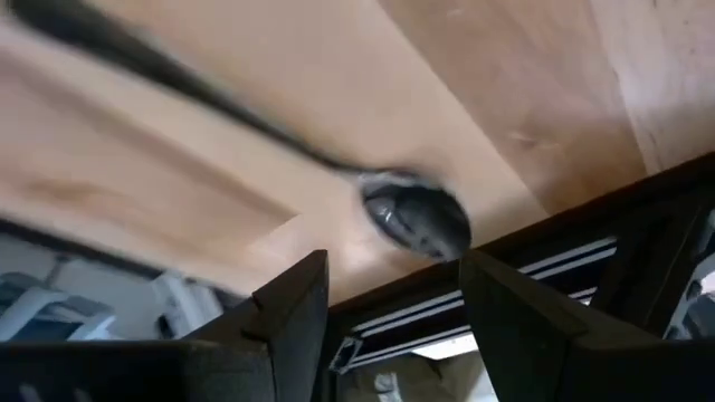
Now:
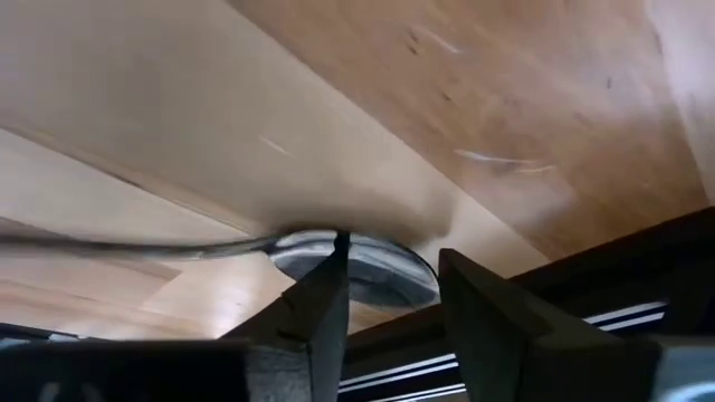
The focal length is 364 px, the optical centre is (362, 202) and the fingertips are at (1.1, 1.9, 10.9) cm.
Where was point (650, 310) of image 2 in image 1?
[606, 246]
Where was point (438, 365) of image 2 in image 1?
[453, 301]
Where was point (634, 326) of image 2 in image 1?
[603, 258]
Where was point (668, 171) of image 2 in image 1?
[623, 152]
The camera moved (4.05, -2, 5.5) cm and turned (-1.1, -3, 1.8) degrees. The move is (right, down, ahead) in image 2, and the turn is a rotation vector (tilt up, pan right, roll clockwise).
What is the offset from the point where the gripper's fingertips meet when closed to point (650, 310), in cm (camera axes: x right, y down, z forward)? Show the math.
Match in image 1: (606, 246)
Lens distortion: small
With the camera's turn undone = (606, 246) rotated by (1.1, 3, -1.8) degrees = (635, 232)
Shift in y = 232 - 310 = -78 px
Pixels from centre = 232 - 202 = 30 px
Depth = (focal length * move down - pixels from centre * move ahead) / shift = (364 * (-2) - 30 * 5.5) / (-78) = (-728 - 165) / (-78) = -893 / (-78) = 11.4 cm
Right of the camera = (x - centre x) * depth / focal length = (650 - 362) * 11.4 / 364 = 9.0 cm
Down from the camera = (y - centre y) * depth / focal length = (310 - 202) * 11.4 / 364 = 3.4 cm
From the fingertips = (right, down, depth) - fingertips = (9.0, 3.4, 11.4) - (1.1, 1.9, 10.9) = (7.9, 1.5, 0.5) cm
Is that point where the fingertips would close? no
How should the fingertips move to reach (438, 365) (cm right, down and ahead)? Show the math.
Match in image 1: (453, 301)
Lens distortion: small
With the camera's turn undone = (453, 301) rotated by (1.1, 3, -1.8) degrees = (476, 292)
Shift in y = 292 - 365 = -73 px
Pixels from centre = 292 - 202 = 90 px
Depth = (focal length * move down - pixels from centre * move ahead) / shift = (364 * (-2) - 90 * 5.5) / (-73) = (-728 - 495) / (-73) = -1223 / (-73) = 16.8 cm
Right of the camera = (x - centre x) * depth / focal length = (438 - 362) * 16.8 / 364 = 3.5 cm
Down from the camera = (y - centre y) * depth / focal length = (365 - 202) * 16.8 / 364 = 7.5 cm
From the fingertips = (right, down, depth) - fingertips = (3.5, 7.5, 16.8) - (1.1, 1.9, 10.9) = (2.4, 5.6, 5.9) cm
Is that point where the fingertips would close? no
